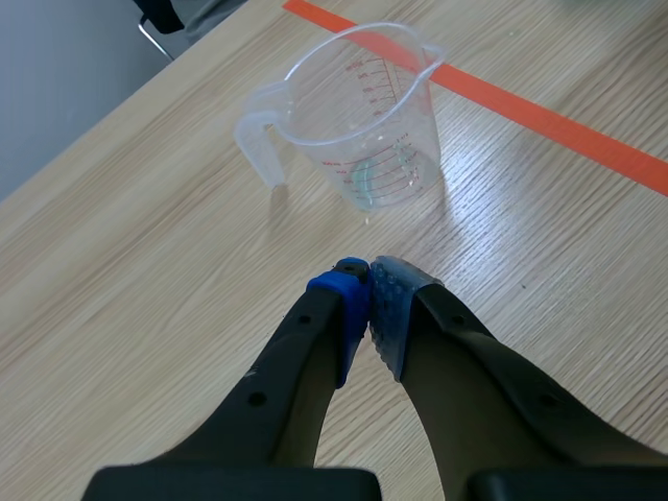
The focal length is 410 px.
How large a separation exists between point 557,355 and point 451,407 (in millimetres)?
152

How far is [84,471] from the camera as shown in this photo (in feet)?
0.874

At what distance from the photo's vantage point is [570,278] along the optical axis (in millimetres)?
222

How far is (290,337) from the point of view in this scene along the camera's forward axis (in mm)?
81

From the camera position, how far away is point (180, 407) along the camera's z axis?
26.5 centimetres

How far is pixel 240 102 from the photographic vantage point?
401mm

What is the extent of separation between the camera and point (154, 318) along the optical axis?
30.8 cm

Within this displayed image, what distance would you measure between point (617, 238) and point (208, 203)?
11.59 inches

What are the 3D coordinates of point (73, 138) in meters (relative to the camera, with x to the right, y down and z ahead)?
(-0.480, -0.219, 0.739)

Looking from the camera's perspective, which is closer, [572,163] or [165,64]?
[572,163]

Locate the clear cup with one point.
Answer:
(355, 119)

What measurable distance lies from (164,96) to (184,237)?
21.4cm

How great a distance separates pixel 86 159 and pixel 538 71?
1.483 ft

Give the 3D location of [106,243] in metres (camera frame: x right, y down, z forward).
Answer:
(-0.209, -0.014, 0.369)

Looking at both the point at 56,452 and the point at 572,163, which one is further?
the point at 56,452

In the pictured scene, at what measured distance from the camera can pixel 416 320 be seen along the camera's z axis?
0.096 metres

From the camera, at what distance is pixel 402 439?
0.213m

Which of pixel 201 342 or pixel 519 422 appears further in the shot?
pixel 201 342
